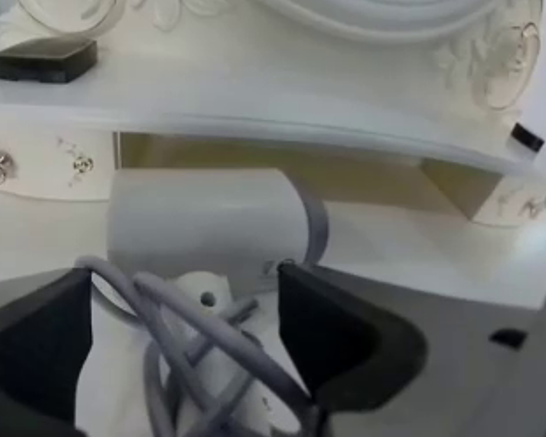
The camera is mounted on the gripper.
Judging by eye, the surface at column 372, row 115 is 0.210 meters from the camera.
Judging by eye, the surface at column 215, row 4 is 0.177 meters from the camera.
Seen from the camera, the surface at column 127, row 76 lies at a depth of 0.152 meters.
